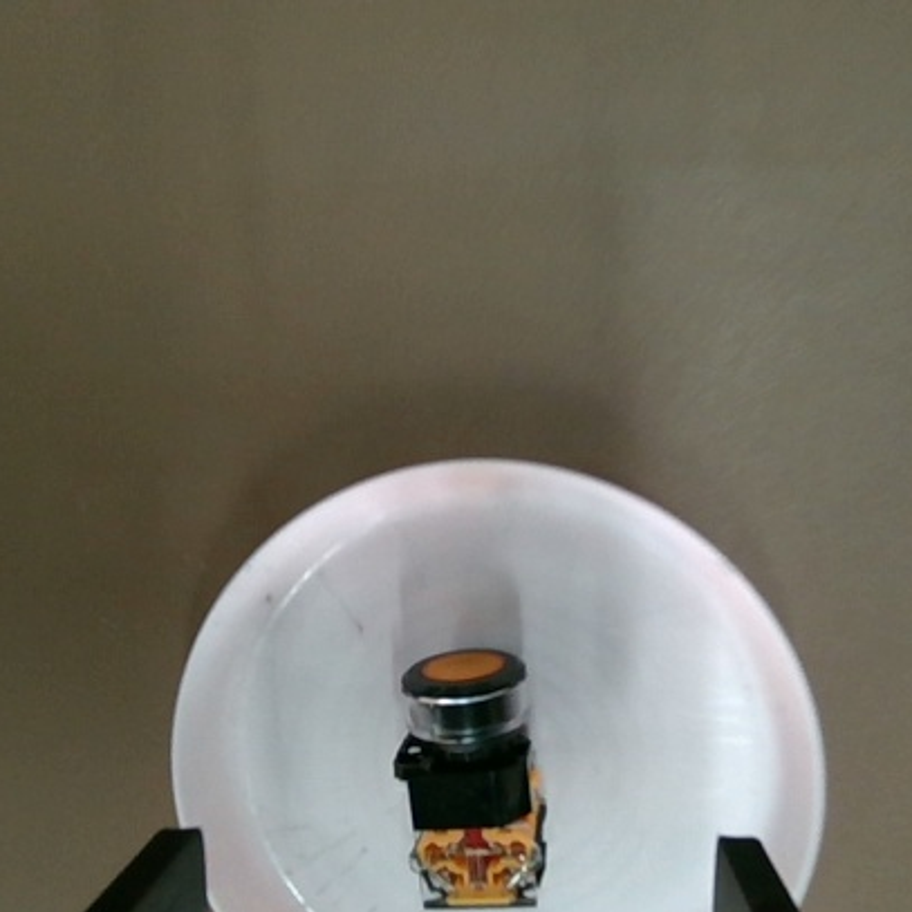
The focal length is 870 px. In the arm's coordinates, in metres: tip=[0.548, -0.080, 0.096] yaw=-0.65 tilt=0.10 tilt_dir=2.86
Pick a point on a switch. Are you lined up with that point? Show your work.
Switch: at (469, 776)
Spot straight below the gripper: (506, 726)
Offset right in the image ~ -0.010 m
Offset up in the image ~ -0.014 m
Image right, in the arm's axes = (cos(yaw), sin(yaw)) = (cos(-0.65), sin(-0.65)) = (0.796, -0.605)
Image up, in the arm's axes = (-sin(yaw), cos(yaw)) = (0.605, 0.796)
Move = offset right * image right + offset up * image up = -0.010 * (0.796, -0.605) + (-0.014) * (0.605, 0.796) = (-0.016, -0.005) m
Target = tip + move = (0.548, -0.080) + (-0.016, -0.005) = (0.532, -0.085) m
Length of the move = sqrt((-0.016)**2 + (-0.005)**2) = 0.017 m
Lined up (within 0.02 m)? 0.017 < 0.02, so yes
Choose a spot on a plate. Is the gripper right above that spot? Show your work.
Plate: at (702, 648)
Spot straight below the gripper: (506, 726)
Offset right in the image ~ 0.054 m
Offset up in the image ~ 0.016 m
Image right, in the arm's axes = (cos(yaw), sin(yaw)) = (cos(-0.65), sin(-0.65)) = (0.796, -0.605)
Image up, in the arm's axes = (-sin(yaw), cos(yaw)) = (0.605, 0.796)
Move = offset right * image right + offset up * image up = 0.054 * (0.796, -0.605) + 0.016 * (0.605, 0.796) = (0.053, -0.020) m
Target = tip + move = (0.548, -0.080) + (0.053, -0.020) = (0.601, -0.100) m
Length of the move = sqrt(0.053**2 + (-0.020)**2) = 0.057 m
Lined up (within 0.02 m)? 0.057 >= 0.02, so no
